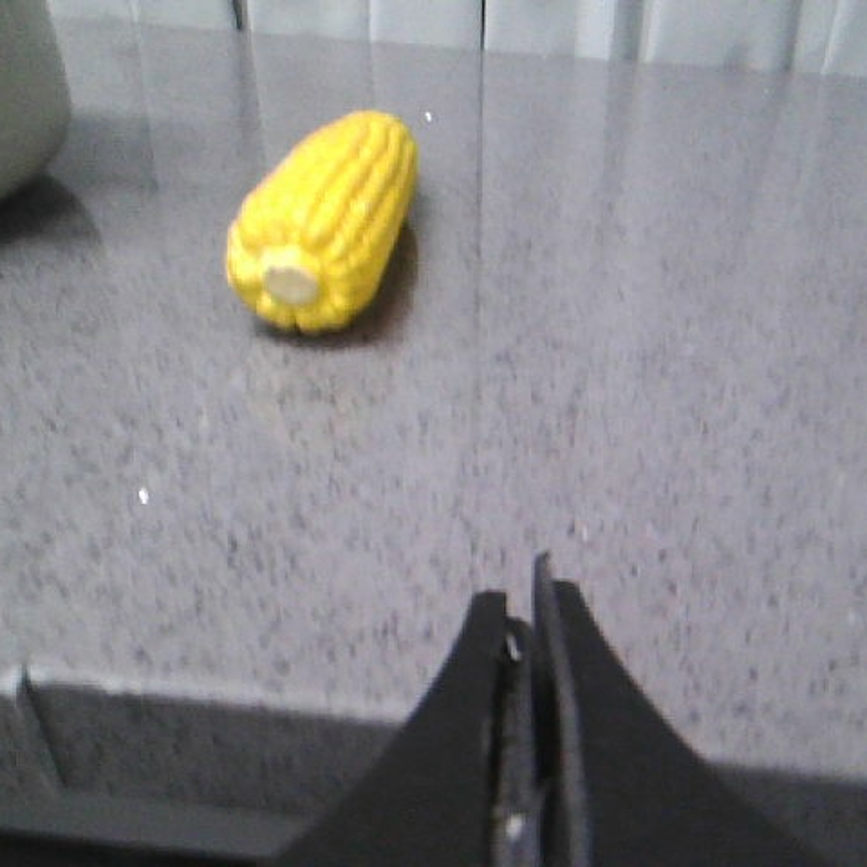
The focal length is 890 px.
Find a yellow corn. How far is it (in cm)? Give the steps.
Pixel: (313, 233)
Opposite edges: (255, 189), (393, 244)
Size in the image = √((393 − 255)² + (244 − 189)²) = 149 px
Real size ≈ 4.9 cm
Distance from the camera = focal length × real size / size in the image = 890 × 4.9 / 149 = 29.3 cm
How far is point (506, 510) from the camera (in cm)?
23.4
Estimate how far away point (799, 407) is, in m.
0.285
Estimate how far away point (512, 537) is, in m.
0.225
